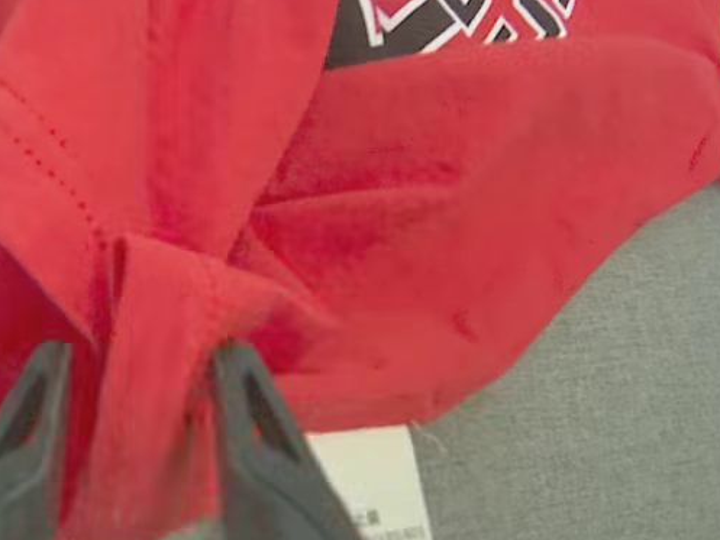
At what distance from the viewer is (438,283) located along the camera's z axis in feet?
0.59

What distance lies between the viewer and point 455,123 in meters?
0.18

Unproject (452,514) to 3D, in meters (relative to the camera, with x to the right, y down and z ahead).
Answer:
(0.020, 0.057, 0.178)

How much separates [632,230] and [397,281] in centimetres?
9.4

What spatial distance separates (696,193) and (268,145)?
0.18m

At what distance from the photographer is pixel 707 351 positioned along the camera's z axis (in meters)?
0.25

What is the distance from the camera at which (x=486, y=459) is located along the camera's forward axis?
0.19 metres

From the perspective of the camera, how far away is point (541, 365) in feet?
0.68

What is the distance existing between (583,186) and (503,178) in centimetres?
3.4

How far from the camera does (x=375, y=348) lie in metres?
0.16

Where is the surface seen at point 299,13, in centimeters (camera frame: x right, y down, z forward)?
(-1.3, -5.2, 14.9)

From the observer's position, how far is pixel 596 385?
217 mm

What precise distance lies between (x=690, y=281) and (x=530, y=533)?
103 mm

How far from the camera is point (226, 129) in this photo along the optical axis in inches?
5.24

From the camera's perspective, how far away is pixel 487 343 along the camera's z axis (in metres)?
0.19

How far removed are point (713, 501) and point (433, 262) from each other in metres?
0.12

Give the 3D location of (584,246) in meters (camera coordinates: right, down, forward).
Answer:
(0.057, -0.006, 0.218)
